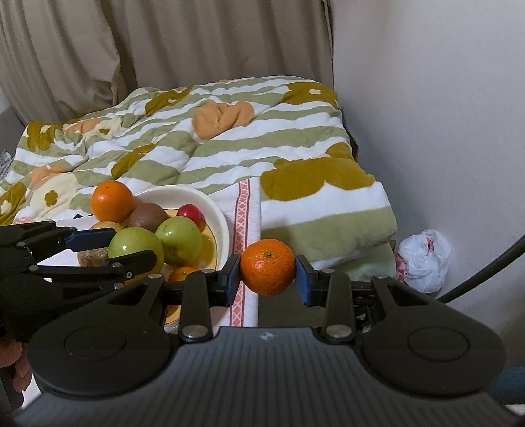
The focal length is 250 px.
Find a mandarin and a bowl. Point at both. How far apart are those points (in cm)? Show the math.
Mandarin: pixel (267, 271), depth ≈ 12.7 cm
Bowl: pixel (220, 220), depth ≈ 26.2 cm
Gap in the image plane ≈ 5.4 cm
Depth gap = 26.2 − 12.7 = 13.5 cm
Straight-line distance = √(gap in the image plane² + depth gap²) = √(5.4² + 13.5²) = 14.5 cm
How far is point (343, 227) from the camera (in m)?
0.406
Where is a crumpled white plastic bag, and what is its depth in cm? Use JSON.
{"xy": [423, 259], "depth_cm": 49.4}
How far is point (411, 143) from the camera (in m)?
0.584
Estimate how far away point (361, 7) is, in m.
0.599
